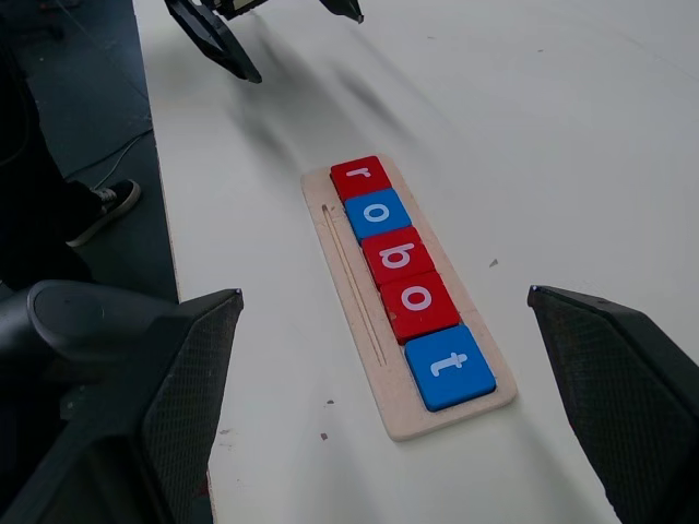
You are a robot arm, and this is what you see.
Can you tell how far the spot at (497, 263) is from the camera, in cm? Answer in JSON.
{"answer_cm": 22.0}
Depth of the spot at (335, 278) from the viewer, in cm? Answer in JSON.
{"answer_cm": 22.8}
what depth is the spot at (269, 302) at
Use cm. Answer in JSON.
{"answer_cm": 22.0}
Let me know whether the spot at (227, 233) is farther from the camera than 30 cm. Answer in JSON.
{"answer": false}
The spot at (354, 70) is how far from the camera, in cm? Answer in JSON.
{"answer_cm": 34.9}
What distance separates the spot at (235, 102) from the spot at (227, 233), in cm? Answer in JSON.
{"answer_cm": 13.9}
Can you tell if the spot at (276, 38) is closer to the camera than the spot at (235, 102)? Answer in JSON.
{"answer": false}
